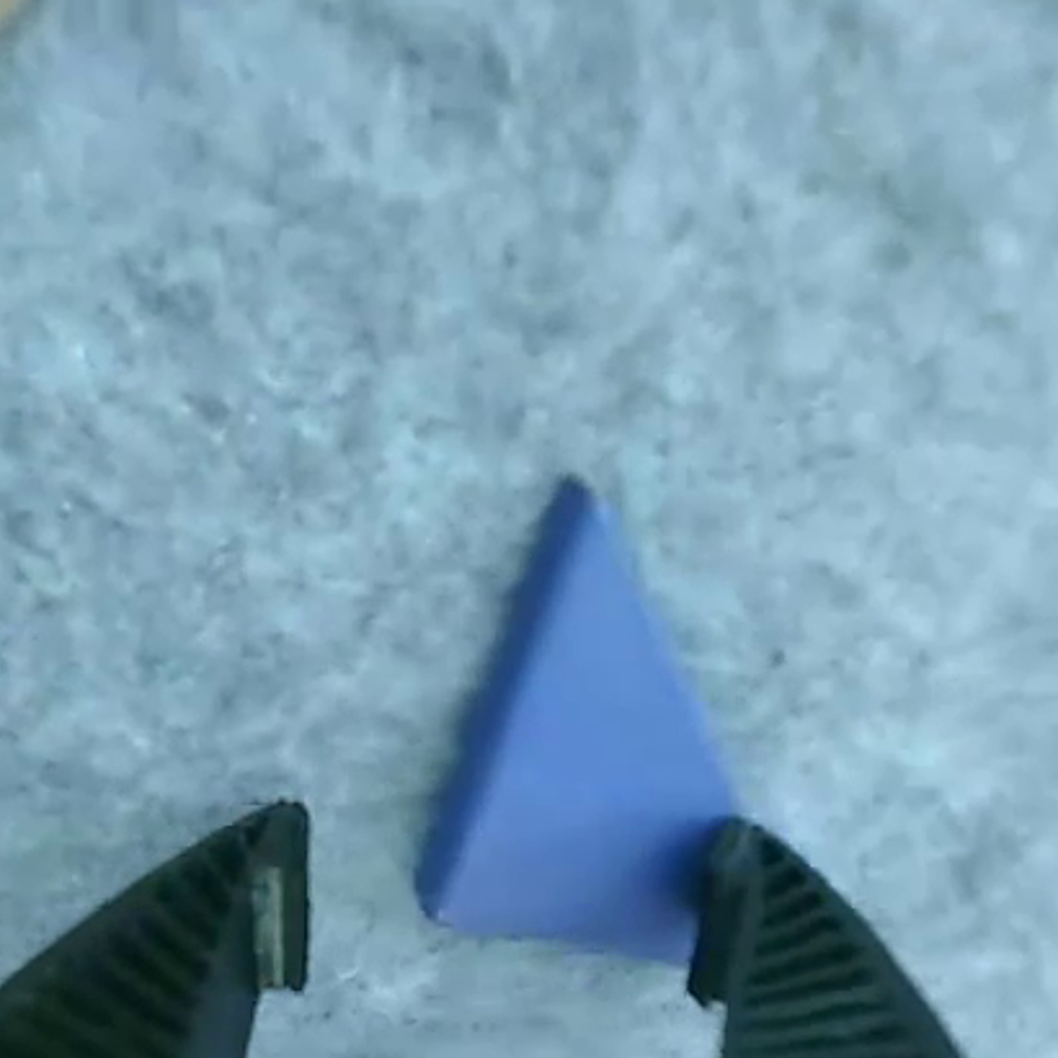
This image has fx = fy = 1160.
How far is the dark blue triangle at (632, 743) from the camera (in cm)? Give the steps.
Actual size ≈ 2.7 cm
Edges: (484, 694), (727, 774)
Apparent size = √((727 − 484)² + (774 − 694)²) = 256 px
Depth = focal length × actual size ÷ apparent size = 1160 × 2.7 ÷ 256 = 12.2 cm
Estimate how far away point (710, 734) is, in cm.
12.0
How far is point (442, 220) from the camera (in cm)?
10.4
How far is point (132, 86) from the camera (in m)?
0.100
